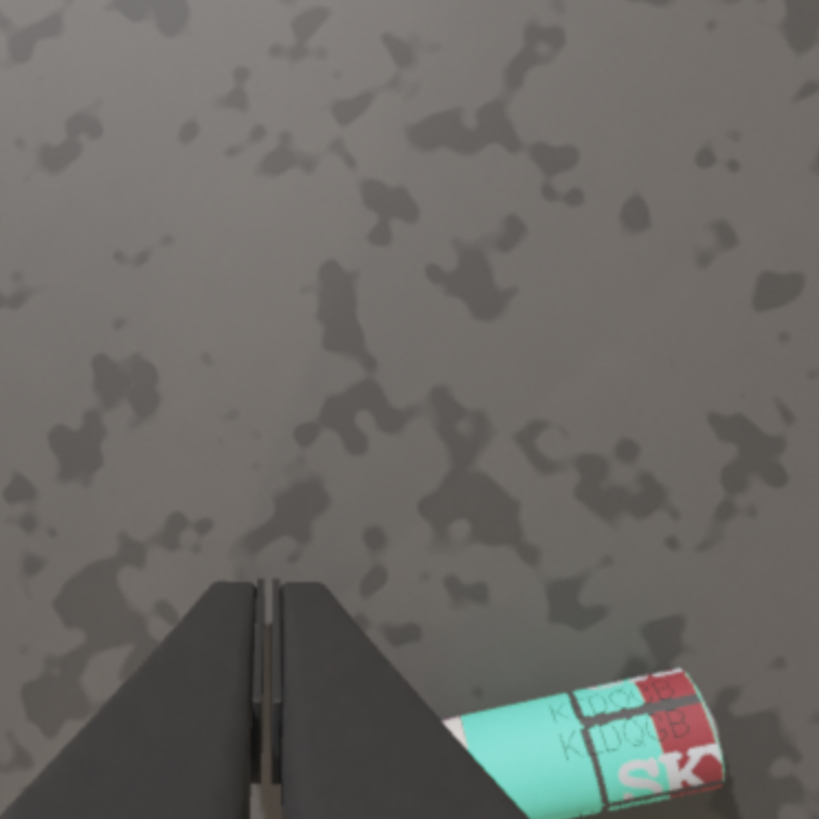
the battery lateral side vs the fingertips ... right
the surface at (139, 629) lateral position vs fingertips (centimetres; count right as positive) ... -2
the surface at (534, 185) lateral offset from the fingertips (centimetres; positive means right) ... +4
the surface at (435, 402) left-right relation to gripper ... right
